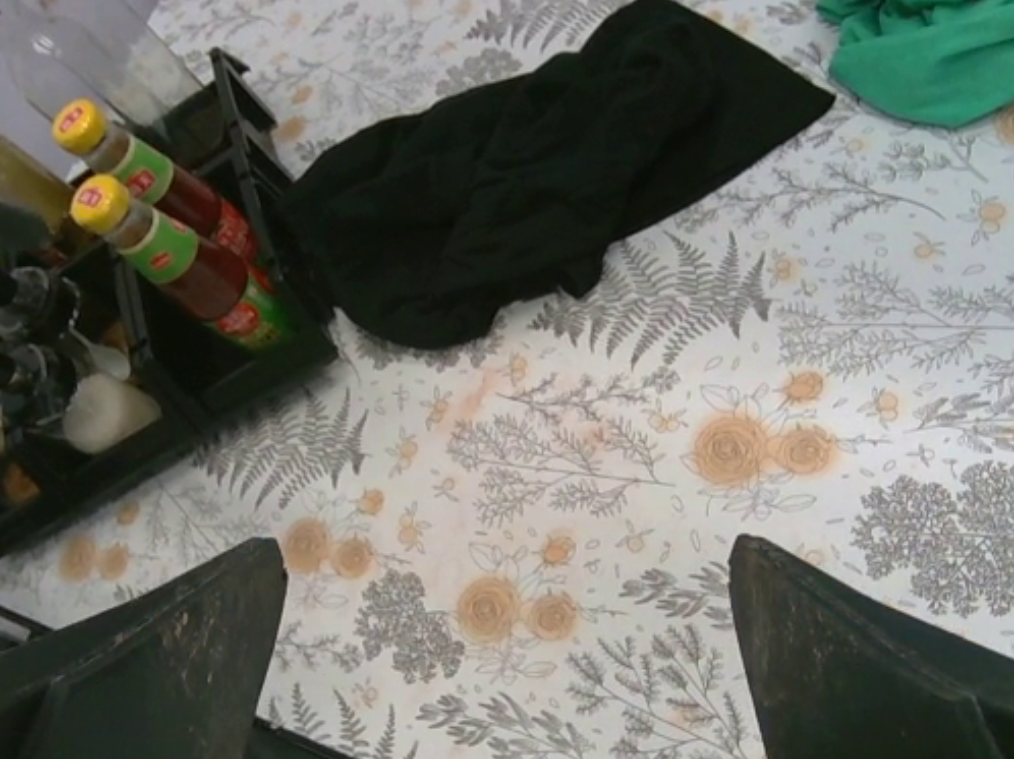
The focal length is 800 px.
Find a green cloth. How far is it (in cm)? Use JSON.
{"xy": [947, 37], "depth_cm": 44.4}
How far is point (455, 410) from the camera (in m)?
0.54
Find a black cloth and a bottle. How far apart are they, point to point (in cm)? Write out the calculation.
Black cloth: pixel (481, 202), depth ≈ 50.4 cm
Bottle: pixel (200, 273), depth ≈ 50.7 cm
Gap in the image plane ≈ 18.4 cm
Depth gap = 50.7 - 50.4 = 0.3 cm
Total distance = sqrt(gap in the image plane^2 + depth gap^2) = sqrt(18.4^2 + 0.3^2) = 18.4 cm
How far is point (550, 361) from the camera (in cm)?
52.9
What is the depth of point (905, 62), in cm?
46.7
